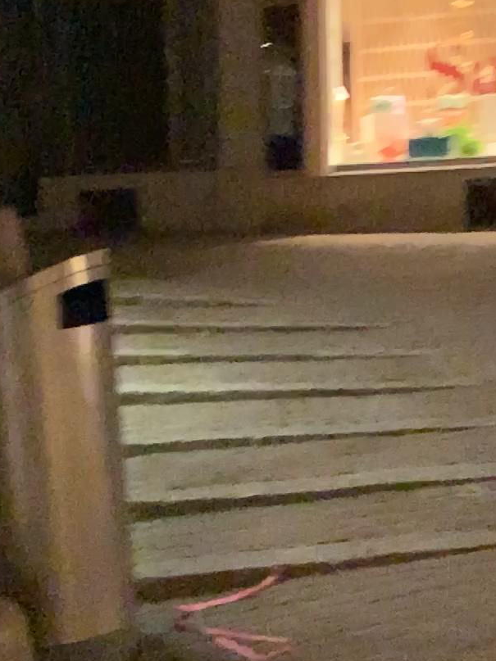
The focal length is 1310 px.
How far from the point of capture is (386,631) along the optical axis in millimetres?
3826

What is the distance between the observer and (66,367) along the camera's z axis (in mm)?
3542

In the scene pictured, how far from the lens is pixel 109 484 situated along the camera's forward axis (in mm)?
3727

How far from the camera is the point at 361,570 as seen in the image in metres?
4.28

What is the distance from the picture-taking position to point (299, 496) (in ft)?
16.1
